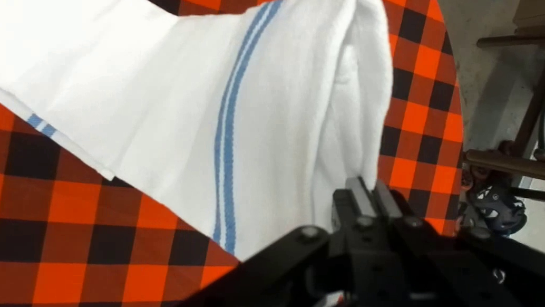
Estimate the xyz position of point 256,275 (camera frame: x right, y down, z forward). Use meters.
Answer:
(-0.004, 0.032, 0.101)

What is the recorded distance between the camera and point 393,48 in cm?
51.2

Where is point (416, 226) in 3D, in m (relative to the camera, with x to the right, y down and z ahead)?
(0.047, 0.024, 0.124)

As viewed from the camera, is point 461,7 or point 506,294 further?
point 461,7

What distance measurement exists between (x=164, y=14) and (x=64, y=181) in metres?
0.187

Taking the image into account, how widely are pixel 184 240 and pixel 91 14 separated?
0.791 ft

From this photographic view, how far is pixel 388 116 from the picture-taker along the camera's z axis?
520mm

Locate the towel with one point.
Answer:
(182, 93)

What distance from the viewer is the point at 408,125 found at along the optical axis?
1.754ft

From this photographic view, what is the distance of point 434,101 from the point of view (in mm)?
548

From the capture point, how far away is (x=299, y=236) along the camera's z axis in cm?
11.8

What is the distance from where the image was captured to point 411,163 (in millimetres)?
544

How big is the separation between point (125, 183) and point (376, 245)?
1.104 feet

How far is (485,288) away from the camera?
0.088 m

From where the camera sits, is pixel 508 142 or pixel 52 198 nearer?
pixel 52 198

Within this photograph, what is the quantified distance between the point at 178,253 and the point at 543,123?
3.928 ft

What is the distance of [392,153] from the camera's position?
529 millimetres

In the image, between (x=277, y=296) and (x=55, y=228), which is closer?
(x=277, y=296)
